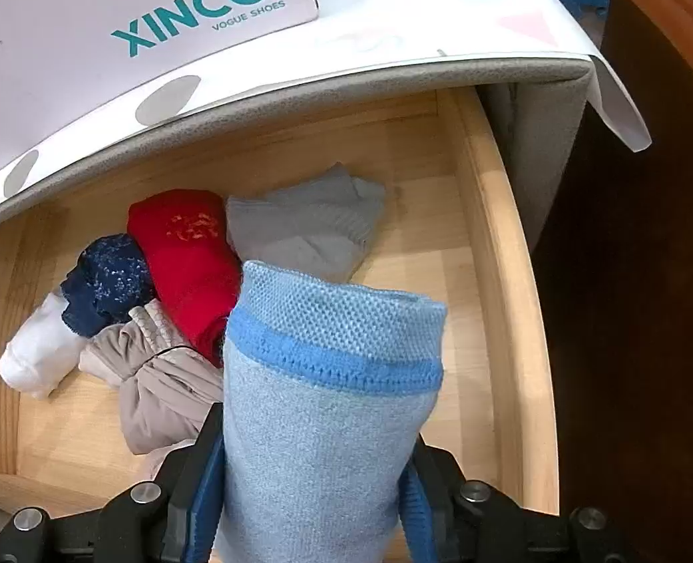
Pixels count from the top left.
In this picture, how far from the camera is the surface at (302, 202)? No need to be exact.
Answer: The depth of the surface at (302, 202) is 24 cm.
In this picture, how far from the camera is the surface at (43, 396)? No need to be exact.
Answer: The depth of the surface at (43, 396) is 26 cm.
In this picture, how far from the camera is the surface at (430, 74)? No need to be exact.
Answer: The depth of the surface at (430, 74) is 13 cm.
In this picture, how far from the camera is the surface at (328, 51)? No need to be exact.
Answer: The depth of the surface at (328, 51) is 14 cm.
